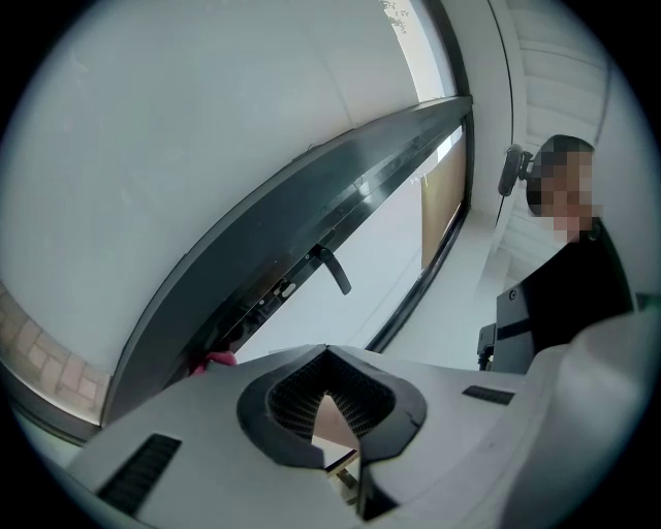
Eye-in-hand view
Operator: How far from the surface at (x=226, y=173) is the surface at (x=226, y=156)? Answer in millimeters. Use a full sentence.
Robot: A straight line from the surface at (x=226, y=156) to the surface at (x=226, y=173) would be 23mm long.
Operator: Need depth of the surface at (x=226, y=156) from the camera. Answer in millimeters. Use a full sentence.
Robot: Along the camera's viewing axis, the surface at (x=226, y=156) is 165mm out.
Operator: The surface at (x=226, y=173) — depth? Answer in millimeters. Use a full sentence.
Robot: In this image, the depth of the surface at (x=226, y=173) is roughly 175mm.
